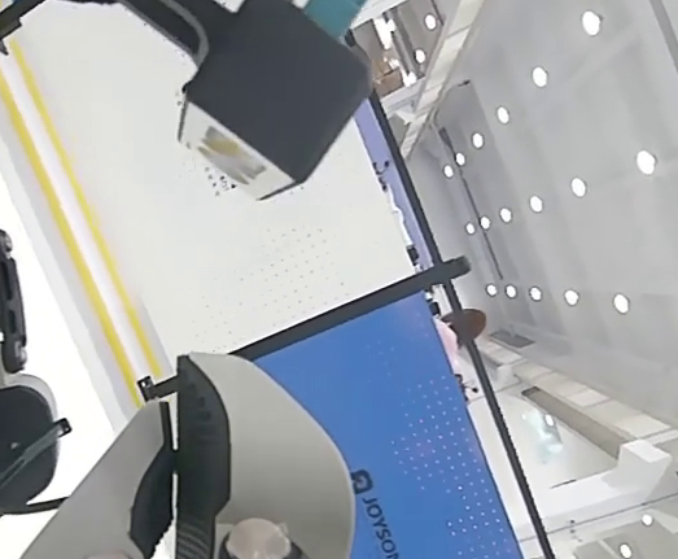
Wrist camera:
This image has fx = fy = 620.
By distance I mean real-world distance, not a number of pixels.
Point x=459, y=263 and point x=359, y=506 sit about 80 centimetres from each other.
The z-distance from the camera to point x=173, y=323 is 190 centimetres.
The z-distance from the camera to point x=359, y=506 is 197 centimetres.
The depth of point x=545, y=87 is 707 centimetres.
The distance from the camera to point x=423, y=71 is 785 centimetres.
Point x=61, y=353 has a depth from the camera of 53 centimetres.
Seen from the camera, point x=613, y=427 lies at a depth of 710 centimetres.
